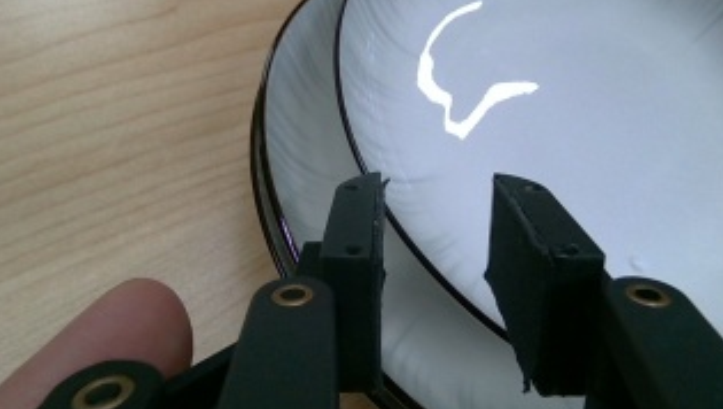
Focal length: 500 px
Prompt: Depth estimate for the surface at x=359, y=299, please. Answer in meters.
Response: Around 0.074 m.

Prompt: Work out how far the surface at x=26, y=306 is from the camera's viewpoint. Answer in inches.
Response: I'd estimate 5.1 in.

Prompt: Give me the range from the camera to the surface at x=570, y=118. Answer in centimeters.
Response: Approximately 18.3 cm.

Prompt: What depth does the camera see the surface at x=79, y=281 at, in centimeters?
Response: It's 13.5 cm away.

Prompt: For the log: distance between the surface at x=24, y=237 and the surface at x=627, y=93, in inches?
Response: About 8.2 in apart.

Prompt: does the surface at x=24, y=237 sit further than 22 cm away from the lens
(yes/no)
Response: No

